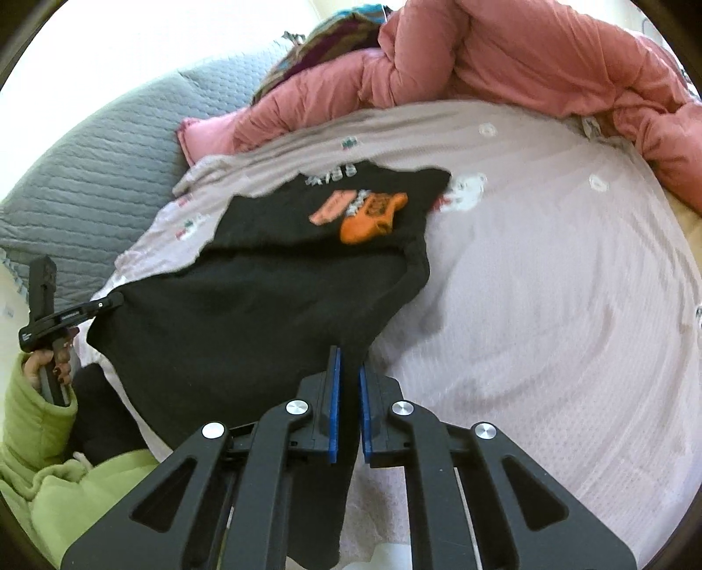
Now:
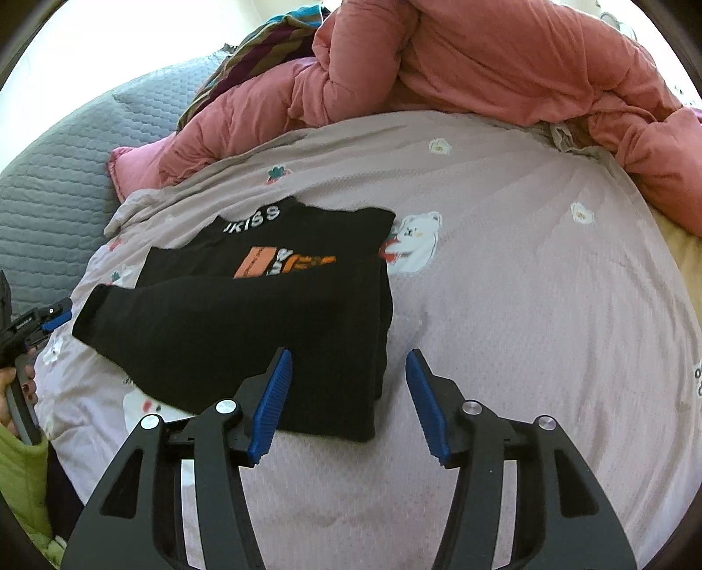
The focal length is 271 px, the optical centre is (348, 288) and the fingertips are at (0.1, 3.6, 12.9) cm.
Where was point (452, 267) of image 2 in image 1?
[493, 208]
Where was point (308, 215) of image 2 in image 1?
[380, 172]
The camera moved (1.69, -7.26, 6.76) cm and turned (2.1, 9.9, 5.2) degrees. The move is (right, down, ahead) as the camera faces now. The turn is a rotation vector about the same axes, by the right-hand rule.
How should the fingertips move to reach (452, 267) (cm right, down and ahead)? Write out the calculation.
Same point in image 1: (493, 208)
Lens distortion: too large to triangulate
Depth by eye ≈ 21.7 cm
Right of the camera ≈ 8.7 cm
Down from the camera ≈ -1.7 cm
Offset = (right, down, depth) - fingertips = (8.7, -1.7, 21.7) - (0.1, 3.6, 12.9) = (8.6, -5.3, 8.8) cm
Between the fingers? no
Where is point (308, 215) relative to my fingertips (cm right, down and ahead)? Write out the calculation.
Same point in image 1: (380, 172)
Lens distortion: too large to triangulate
Depth by eye ≈ 32.1 cm
Right of the camera ≈ -5.0 cm
Down from the camera ≈ -9.0 cm
Offset = (right, down, depth) - fingertips = (-5.0, -9.0, 32.1) - (0.1, 3.6, 12.9) = (-5.1, -12.6, 19.2) cm
Between the fingers? no
